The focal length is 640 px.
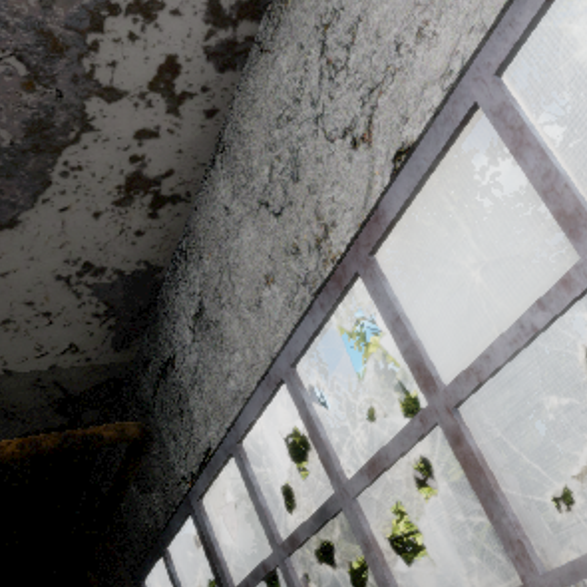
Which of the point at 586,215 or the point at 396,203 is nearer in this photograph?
the point at 586,215

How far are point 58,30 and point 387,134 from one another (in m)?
2.20

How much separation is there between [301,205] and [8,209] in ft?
7.85

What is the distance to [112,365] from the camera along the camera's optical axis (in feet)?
25.6

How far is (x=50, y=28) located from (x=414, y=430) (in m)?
3.38

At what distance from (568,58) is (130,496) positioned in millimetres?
7500

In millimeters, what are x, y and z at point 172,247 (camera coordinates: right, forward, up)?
(-1126, 6605, 379)

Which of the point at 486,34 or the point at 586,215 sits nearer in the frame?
the point at 586,215

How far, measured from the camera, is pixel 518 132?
10.6ft

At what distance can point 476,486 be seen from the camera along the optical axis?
3455mm

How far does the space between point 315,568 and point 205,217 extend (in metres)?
18.9

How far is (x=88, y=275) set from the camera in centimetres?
648

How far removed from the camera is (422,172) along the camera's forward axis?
3.79 m

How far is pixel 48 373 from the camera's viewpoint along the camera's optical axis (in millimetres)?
7470

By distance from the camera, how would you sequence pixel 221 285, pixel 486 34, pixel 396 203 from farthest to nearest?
pixel 221 285 → pixel 396 203 → pixel 486 34

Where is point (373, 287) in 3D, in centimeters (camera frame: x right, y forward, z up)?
(53, 419, 2)

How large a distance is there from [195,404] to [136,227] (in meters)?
1.75

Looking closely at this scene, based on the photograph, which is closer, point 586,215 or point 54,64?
point 586,215

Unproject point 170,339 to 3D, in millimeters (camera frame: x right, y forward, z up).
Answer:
(-1251, 6943, -528)

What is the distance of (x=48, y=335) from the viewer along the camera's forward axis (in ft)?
22.8

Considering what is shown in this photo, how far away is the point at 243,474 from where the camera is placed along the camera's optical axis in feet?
19.2

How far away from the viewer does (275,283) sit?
5.12 meters

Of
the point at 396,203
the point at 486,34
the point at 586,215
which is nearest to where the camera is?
the point at 586,215
